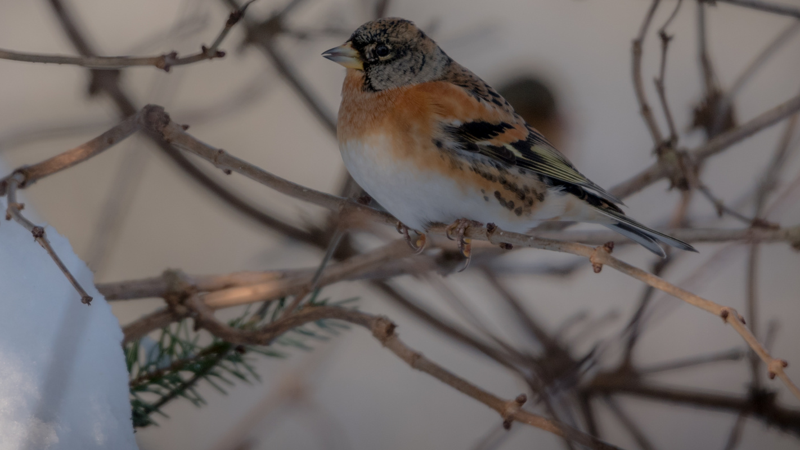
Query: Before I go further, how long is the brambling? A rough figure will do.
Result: ~16 cm
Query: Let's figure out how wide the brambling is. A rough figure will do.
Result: ~6 cm
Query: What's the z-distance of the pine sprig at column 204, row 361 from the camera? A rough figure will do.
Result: ~32 cm
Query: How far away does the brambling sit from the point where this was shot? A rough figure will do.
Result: ~33 cm
